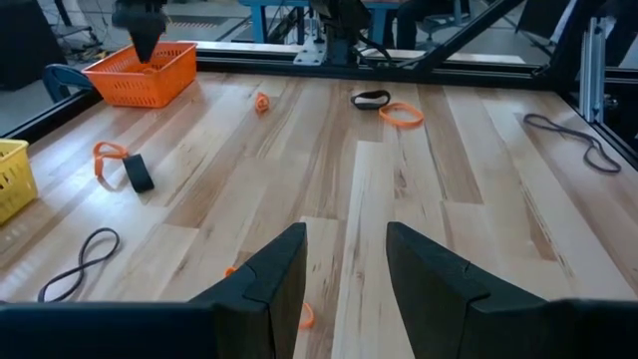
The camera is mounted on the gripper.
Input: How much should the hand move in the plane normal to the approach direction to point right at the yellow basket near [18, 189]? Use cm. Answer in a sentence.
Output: Move the gripper 29.8 cm to the left and 5.5 cm down.
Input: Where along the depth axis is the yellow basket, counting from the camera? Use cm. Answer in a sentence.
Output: The depth is 30.3 cm.
